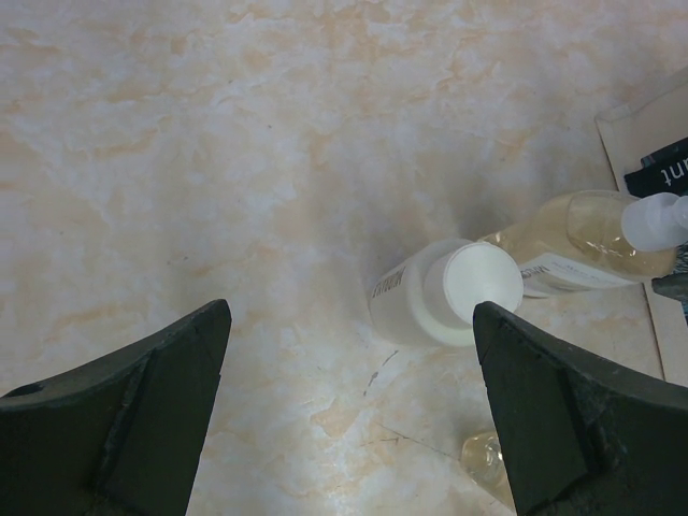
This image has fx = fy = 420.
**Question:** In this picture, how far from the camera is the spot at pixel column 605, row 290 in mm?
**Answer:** 408

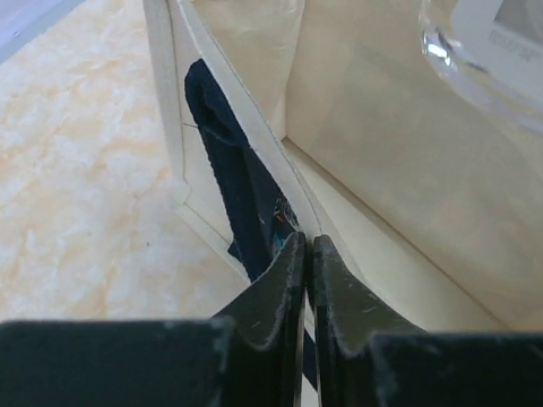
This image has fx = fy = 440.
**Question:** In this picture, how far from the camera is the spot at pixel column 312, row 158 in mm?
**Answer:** 396

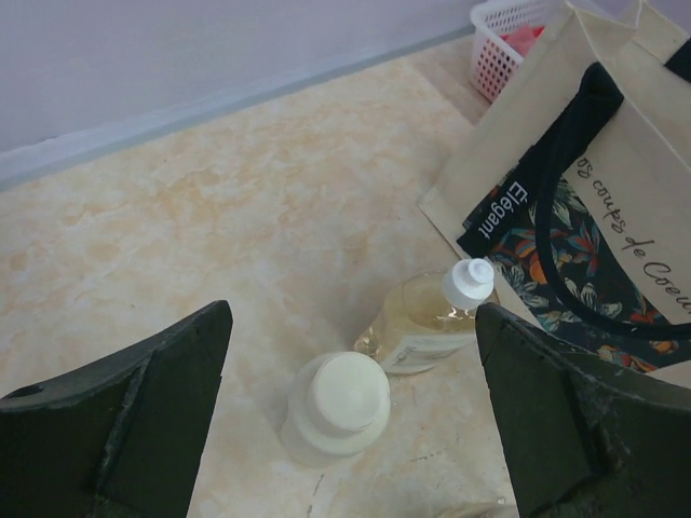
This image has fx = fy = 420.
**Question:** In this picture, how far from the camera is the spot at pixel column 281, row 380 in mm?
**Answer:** 399

